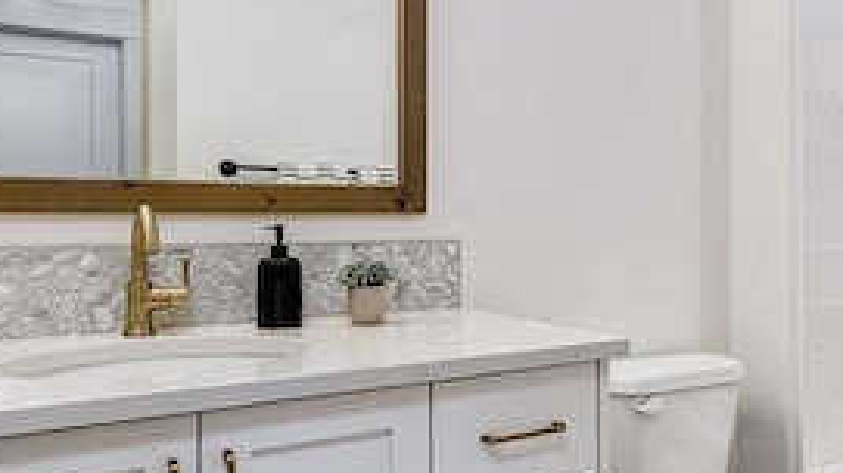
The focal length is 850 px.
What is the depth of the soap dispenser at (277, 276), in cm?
153.8
